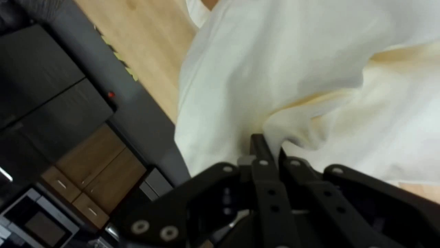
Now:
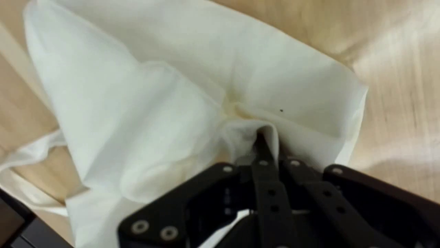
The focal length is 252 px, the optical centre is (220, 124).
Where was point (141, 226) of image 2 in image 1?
on the gripper
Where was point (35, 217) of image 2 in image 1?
[154, 167]
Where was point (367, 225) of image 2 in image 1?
on the gripper
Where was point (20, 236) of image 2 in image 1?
[145, 182]
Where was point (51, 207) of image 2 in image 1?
hidden
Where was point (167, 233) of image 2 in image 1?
on the gripper
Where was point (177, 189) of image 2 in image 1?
on the gripper
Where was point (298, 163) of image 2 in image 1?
on the gripper
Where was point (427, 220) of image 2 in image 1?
on the gripper
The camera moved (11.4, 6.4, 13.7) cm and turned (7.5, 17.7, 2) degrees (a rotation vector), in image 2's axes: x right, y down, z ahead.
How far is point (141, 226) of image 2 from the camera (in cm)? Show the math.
Match in image 1: it moves with the camera, so can't triangulate
Depth: about 8.3 cm
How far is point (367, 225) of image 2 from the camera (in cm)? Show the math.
Match in image 1: it moves with the camera, so can't triangulate
Depth: about 7.7 cm
